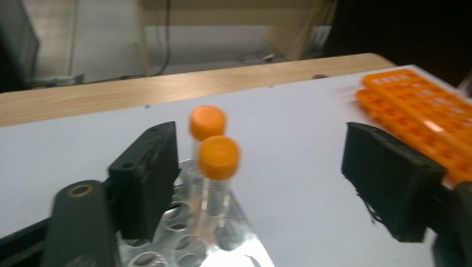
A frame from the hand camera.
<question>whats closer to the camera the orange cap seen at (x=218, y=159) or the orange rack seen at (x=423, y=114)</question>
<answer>orange cap</answer>
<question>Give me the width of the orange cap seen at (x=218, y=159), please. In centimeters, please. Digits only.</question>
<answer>1.9</answer>
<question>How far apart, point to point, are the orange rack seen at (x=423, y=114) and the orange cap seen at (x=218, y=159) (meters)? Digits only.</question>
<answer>0.335</answer>
